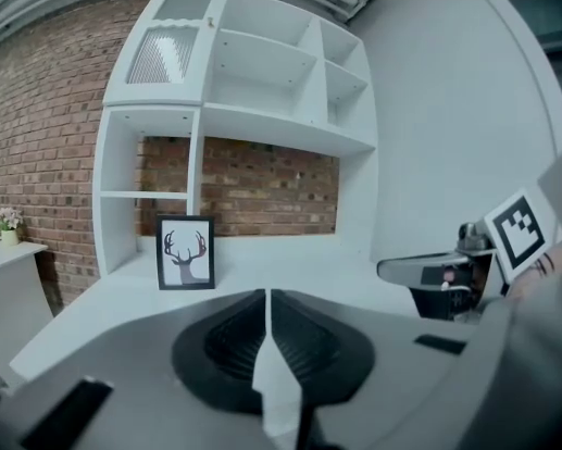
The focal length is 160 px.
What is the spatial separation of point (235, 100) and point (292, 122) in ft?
1.150

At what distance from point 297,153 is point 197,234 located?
0.667 metres

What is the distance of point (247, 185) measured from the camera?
2.466 feet

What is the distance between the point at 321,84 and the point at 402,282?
0.672m

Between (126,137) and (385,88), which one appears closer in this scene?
(126,137)

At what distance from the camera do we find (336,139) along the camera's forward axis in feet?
1.930

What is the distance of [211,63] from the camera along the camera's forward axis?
0.356m

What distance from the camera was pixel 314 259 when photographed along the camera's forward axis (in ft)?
2.387

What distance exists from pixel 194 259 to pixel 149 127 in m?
0.475

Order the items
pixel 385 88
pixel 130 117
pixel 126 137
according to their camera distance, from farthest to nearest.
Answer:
pixel 385 88, pixel 126 137, pixel 130 117

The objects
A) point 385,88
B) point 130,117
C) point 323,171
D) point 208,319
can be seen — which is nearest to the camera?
point 208,319

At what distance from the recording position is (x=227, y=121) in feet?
1.491

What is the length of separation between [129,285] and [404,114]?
1.108 metres

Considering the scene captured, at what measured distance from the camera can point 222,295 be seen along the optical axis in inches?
15.71

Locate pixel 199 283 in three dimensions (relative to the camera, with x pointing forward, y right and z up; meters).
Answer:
(0.405, -0.217, -0.161)

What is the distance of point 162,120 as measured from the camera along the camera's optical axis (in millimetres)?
368

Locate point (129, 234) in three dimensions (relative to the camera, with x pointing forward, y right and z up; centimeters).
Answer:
(47.0, -55.6, -4.6)

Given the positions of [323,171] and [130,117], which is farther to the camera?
[323,171]

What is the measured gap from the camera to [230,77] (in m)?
0.556

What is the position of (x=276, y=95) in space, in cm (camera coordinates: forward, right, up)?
(65.3, -1.2, 62.4)

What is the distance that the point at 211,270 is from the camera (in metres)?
0.416

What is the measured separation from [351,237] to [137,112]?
3.204ft
